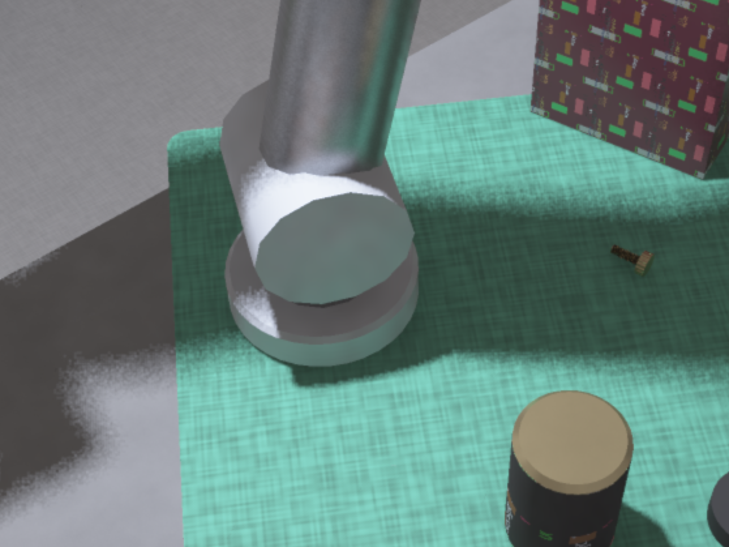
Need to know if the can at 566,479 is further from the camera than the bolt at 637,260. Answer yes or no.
No.
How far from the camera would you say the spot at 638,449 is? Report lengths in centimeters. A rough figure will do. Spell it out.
Ninety-three centimetres.
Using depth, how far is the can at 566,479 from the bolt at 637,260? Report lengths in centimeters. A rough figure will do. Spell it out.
Twenty-eight centimetres.
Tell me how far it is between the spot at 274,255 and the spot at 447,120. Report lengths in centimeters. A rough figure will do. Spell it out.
Thirty-one centimetres.
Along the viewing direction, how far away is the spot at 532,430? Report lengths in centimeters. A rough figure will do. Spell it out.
Eighty-one centimetres.
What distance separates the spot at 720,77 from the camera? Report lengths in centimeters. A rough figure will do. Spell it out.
One hundred centimetres.
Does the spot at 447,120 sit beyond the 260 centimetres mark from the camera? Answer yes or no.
No.
